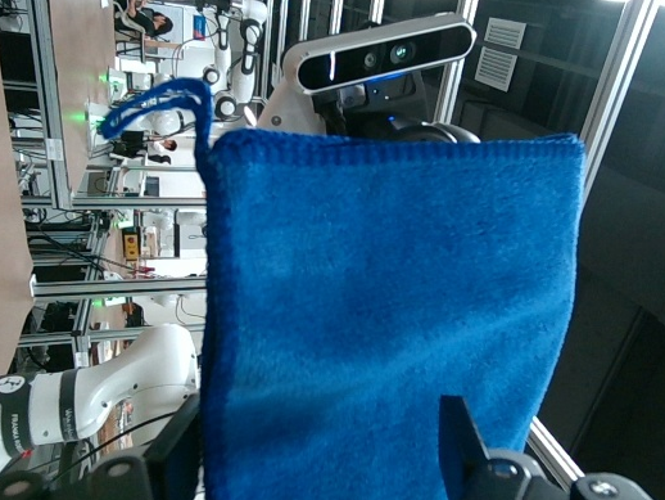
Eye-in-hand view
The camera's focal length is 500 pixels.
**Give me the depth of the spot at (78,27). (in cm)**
I'd estimate 224.1 cm.

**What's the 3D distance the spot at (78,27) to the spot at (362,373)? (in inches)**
approx 102.0 in

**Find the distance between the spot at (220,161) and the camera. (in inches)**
Depth: 4.5 in.

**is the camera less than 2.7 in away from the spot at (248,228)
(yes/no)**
no

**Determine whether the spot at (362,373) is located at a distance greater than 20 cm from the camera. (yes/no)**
no

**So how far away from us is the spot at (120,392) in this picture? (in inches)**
The depth is 32.2 in.

